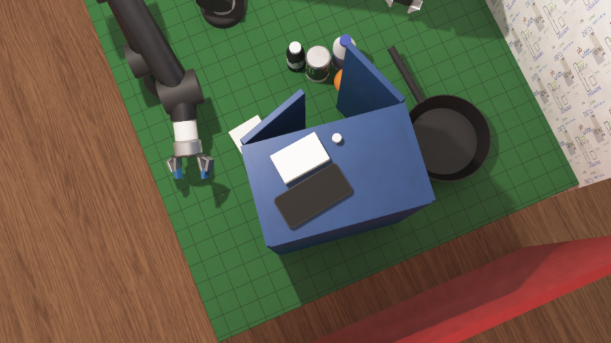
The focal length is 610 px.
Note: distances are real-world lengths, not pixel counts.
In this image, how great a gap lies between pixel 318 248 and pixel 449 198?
0.378 meters

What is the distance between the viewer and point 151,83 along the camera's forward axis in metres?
1.661

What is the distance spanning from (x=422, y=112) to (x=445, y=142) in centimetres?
10.4

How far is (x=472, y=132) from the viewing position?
5.464ft

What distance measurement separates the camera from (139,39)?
54.67 inches

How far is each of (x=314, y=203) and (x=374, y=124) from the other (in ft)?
0.652

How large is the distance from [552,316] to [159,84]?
165.0 centimetres

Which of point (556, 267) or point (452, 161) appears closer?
point (556, 267)

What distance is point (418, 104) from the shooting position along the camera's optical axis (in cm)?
163.8

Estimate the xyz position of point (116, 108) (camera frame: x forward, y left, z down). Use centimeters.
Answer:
(236.9, 73.5, -24.6)

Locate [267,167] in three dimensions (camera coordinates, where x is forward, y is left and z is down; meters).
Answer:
(1.190, 0.074, -0.007)

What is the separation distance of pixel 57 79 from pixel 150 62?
1.148 m

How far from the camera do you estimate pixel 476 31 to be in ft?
5.641

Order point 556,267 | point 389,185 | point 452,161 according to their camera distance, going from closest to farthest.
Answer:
point 389,185
point 556,267
point 452,161

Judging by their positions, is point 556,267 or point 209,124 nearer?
point 556,267

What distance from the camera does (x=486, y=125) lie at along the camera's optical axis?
1629 millimetres

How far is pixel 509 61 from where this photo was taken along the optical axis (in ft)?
5.590

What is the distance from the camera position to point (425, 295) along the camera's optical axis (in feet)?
6.963

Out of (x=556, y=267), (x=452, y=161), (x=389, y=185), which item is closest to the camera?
(x=389, y=185)

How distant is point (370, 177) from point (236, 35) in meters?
0.740

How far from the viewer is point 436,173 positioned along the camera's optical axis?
5.402ft

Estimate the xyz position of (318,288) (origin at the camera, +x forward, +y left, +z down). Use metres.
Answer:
(1.599, -0.035, 0.310)
